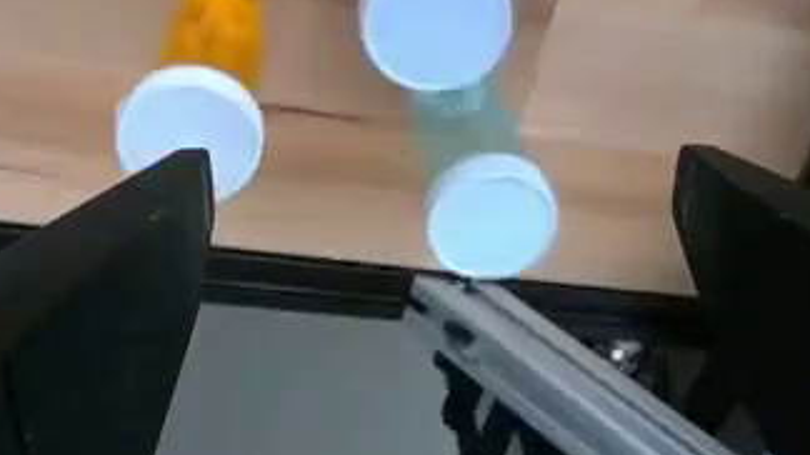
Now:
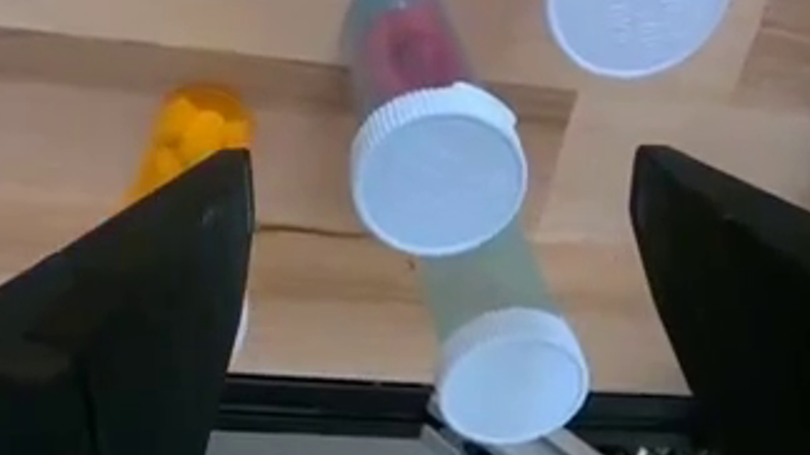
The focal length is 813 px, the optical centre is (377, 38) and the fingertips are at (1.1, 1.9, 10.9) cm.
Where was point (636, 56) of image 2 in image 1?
out of view
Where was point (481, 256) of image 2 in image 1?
[469, 119]
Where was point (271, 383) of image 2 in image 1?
[267, 260]
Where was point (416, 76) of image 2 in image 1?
out of view
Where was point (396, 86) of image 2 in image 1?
out of view
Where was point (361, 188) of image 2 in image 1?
[368, 33]
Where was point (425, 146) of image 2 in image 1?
out of view
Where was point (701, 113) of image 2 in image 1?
[672, 23]
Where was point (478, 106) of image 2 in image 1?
out of view
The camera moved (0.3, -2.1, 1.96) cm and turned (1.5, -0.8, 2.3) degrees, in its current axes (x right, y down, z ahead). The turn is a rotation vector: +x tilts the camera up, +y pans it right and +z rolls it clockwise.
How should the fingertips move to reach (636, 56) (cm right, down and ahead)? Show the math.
Match in image 1: out of view, so can't triangulate
Depth by eye ≈ 11.4 cm
Right of the camera = (x − centre x) × depth / focal length = (636 − 377) × 11.4 / 813 = 3.6 cm
Down from the camera = (y − centre y) × depth / focal length = (56 − 38) × 11.4 / 813 = 0.3 cm
Offset = (right, down, depth) − fingertips = (3.6, 0.3, 11.4) − (1.1, 1.9, 10.9) = (2.5, -1.6, 0.5) cm
If I closed now, would that point be between the fingertips? maybe
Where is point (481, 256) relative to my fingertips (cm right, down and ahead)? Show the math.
Match in image 1: (469, 119)
Lens distortion: small
Without the rotation = (469, 119) rotated by (-1.5, 0.8, -2.3) degrees = (484, 137)
Shift in y = 137 − 256 = -119 px
Pixels from centre = 137 − 38 = 99 px
Depth = (focal length × move down − pixels from centre × move ahead) / shift = (813 × (-2.1) − 99 × 1.96) / (-119) = (-1707.3 − 194.04) / (-119) = -1901.34 / (-119) = 16.0 cm
Right of the camera = (x − centre x) × depth / focal length = (481 − 377) × 16.0 / 813 = 2.0 cm
Down from the camera = (y − centre y) × depth / focal length = (256 − 38) × 16.0 / 813 = 4.3 cm
Offset = (right, down, depth) − fingertips = (2.0, 4.3, 16.0) − (1.1, 1.9, 10.9) = (0.9, 2.4, 5.1) cm
If I closed now, would that point be between the fingertips? no
